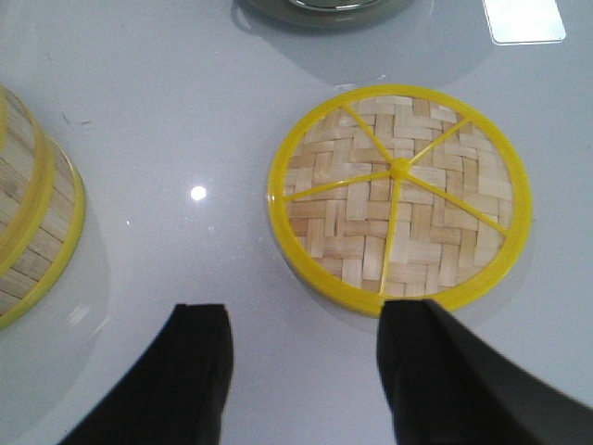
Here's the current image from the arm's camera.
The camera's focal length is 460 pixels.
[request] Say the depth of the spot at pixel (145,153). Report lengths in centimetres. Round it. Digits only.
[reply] 44
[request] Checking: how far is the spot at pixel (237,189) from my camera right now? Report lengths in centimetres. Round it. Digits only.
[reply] 42
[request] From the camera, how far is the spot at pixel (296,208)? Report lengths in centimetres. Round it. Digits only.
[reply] 38
